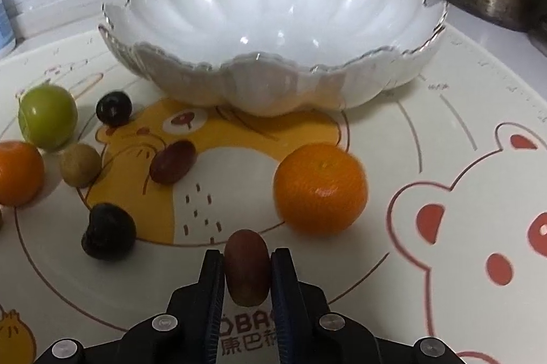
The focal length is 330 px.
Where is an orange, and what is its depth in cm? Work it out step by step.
Location: (320, 189)
Edge pixels: (273, 189), (368, 189)
Size in pixels = 368 - 273 = 95 px
Real size ≈ 4.5 cm
Depth = focal length × real size / size in pixels = 330 × 4.5 / 95 = 15.6 cm
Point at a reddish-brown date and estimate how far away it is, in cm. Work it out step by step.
Location: (247, 267)
Edge pixels: (247, 229), (247, 307)
Size in pixels = 307 - 229 = 78 px
Real size ≈ 3.0 cm
Depth = focal length × real size / size in pixels = 330 × 3.0 / 78 = 12.7 cm
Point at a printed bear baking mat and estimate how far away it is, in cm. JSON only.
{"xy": [511, 286], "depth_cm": 12.7}
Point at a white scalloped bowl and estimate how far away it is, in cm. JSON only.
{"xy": [274, 17], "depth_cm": 33.9}
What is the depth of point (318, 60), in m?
0.275
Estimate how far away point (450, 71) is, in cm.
27.3
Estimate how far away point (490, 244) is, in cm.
14.6
